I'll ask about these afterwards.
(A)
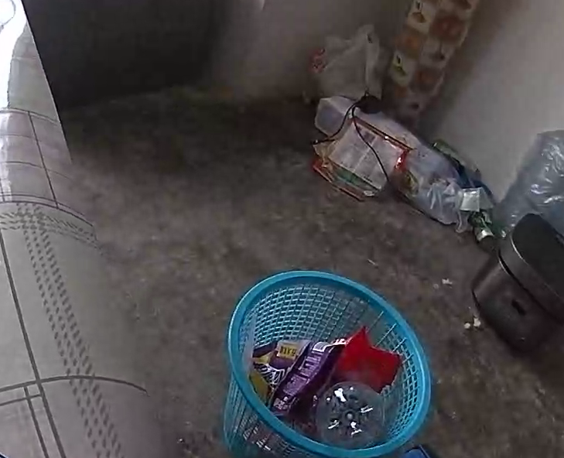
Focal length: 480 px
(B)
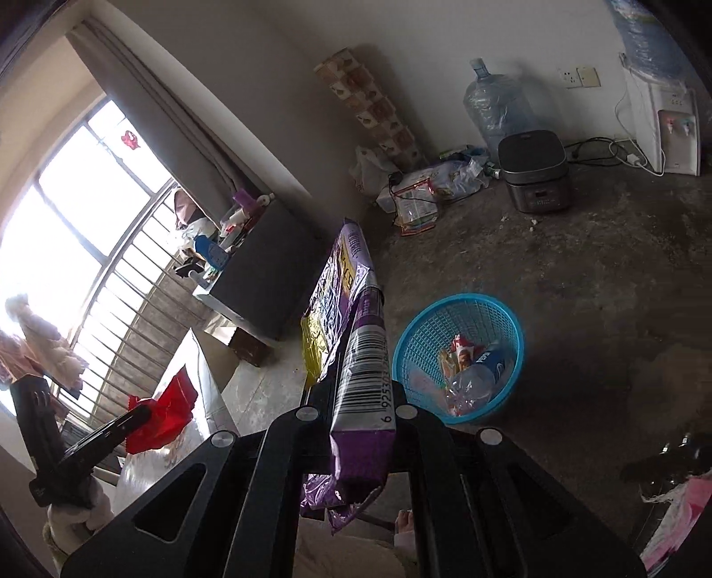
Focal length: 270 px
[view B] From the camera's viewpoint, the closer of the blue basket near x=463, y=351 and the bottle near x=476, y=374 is the bottle.
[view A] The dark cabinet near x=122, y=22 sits one hundred nine centimetres from the camera.
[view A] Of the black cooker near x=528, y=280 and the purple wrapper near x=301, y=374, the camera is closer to the purple wrapper.
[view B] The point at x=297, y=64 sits one hundred six centimetres from the camera.
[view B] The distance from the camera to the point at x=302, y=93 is one hundred eleven centimetres.
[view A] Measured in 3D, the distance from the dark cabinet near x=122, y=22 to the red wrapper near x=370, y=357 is one hundred centimetres.
